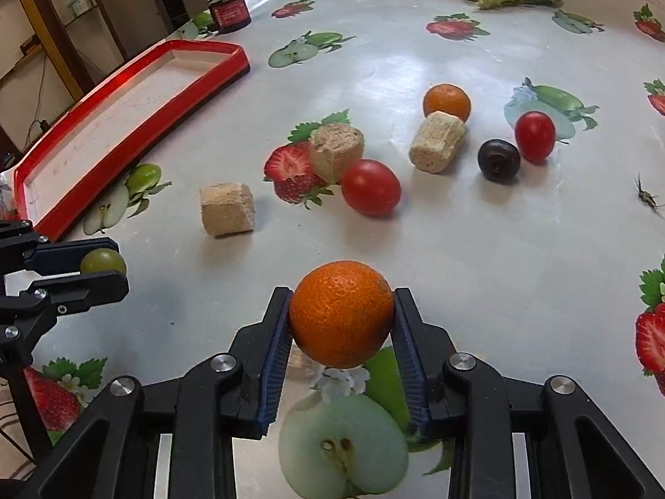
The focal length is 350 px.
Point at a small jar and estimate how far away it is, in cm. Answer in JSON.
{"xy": [229, 10], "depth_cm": 44.2}
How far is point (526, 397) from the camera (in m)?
0.066
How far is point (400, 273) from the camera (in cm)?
17.7
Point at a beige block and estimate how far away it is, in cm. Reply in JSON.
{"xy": [226, 205], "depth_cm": 19.7}
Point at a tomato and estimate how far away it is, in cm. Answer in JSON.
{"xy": [372, 190], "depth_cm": 18.9}
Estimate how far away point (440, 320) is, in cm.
15.8
